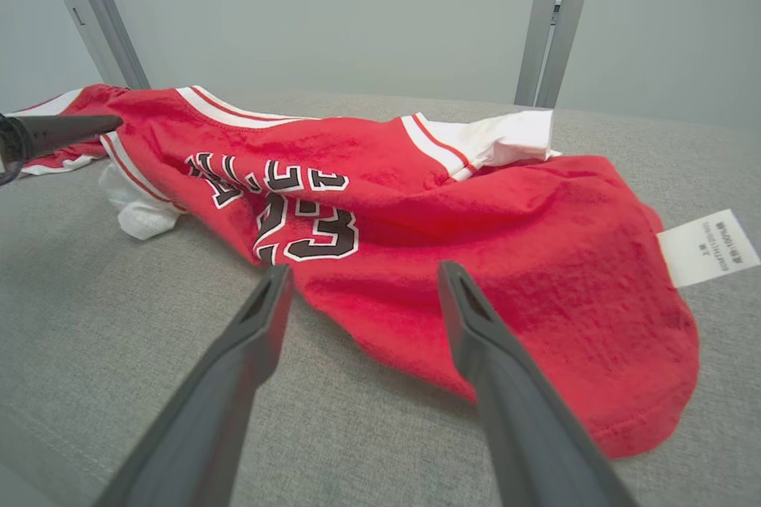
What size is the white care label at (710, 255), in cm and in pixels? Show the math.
Physical size ~ 2.5 cm
Opposite edges: (698, 219), (717, 276)
Size in pixels = sqrt((717 - 698)**2 + (276 - 219)**2) = 60 px
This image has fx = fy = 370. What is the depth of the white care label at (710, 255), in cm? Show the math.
Depth = focal length * physical size / size in pixels = 370 * 2.5 / 60 = 15.4 cm
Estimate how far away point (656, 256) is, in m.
0.152
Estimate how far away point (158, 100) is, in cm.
30.7
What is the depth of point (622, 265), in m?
0.155
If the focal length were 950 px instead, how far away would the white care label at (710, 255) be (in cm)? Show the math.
Depth = focal length * physical size / size in pixels = 950 * 2.5 / 60 = 39.6 cm
